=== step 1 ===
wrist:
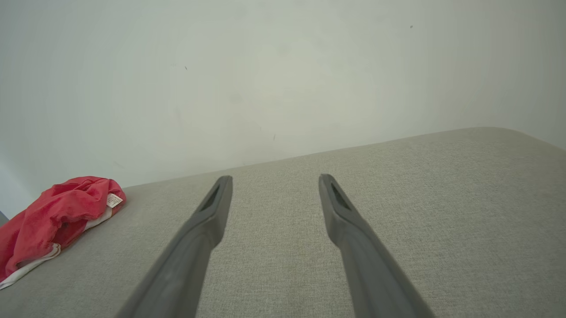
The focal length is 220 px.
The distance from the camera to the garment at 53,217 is 35 centimeters.
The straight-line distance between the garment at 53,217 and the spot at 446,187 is 61 centimeters.
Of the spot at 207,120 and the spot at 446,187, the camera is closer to the spot at 446,187.
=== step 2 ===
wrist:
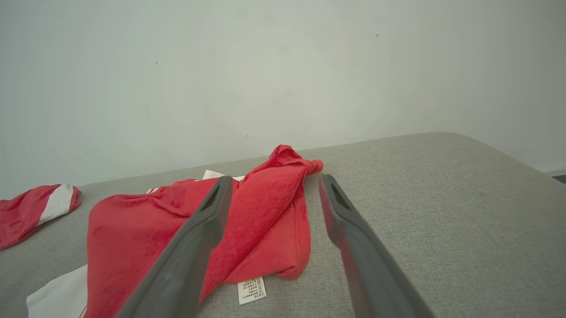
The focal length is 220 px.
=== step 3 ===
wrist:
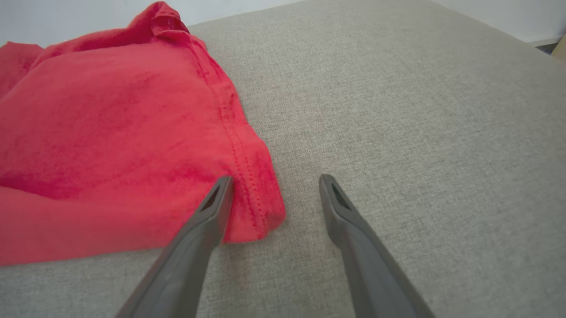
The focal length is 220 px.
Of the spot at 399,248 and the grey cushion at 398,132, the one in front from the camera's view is the spot at 399,248.
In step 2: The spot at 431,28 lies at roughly 51 centimeters from the camera.
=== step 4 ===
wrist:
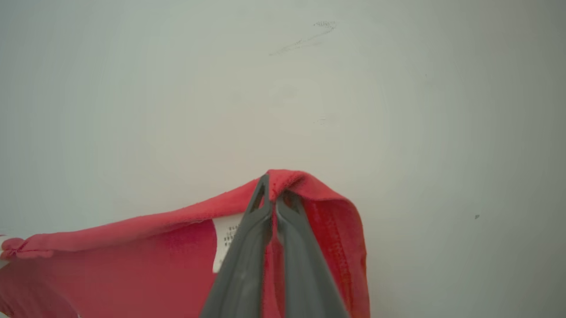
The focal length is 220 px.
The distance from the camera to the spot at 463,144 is 17 centimeters.
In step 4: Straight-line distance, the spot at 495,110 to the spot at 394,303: 18 centimeters.
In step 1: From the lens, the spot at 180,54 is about 58 centimeters away.
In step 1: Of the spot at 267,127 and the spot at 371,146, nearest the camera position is the spot at 371,146.
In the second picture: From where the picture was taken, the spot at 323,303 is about 19 centimeters away.
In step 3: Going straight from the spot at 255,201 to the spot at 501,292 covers 12 centimeters.
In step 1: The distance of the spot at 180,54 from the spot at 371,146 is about 55 centimeters.
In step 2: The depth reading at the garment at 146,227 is 26 centimeters.
